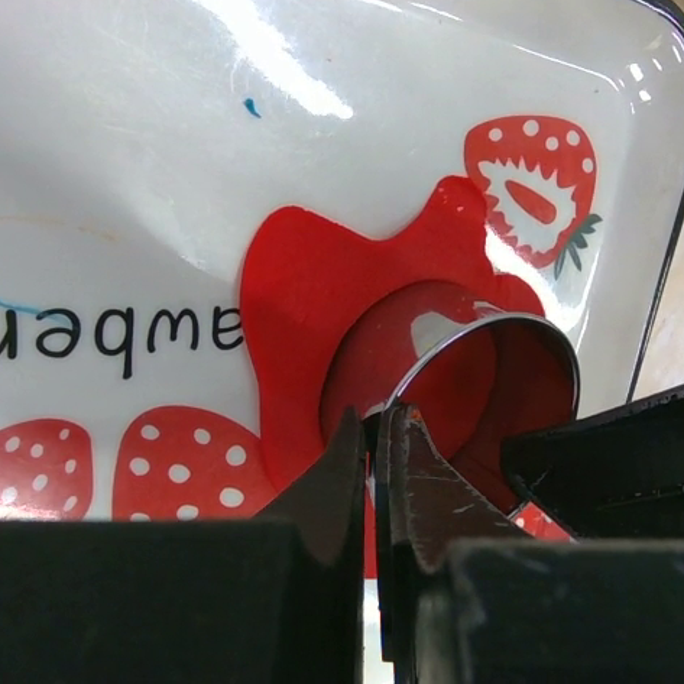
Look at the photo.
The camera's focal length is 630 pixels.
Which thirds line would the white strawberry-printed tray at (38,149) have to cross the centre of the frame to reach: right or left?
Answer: right
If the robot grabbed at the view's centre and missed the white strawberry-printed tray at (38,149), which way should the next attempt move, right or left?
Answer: left
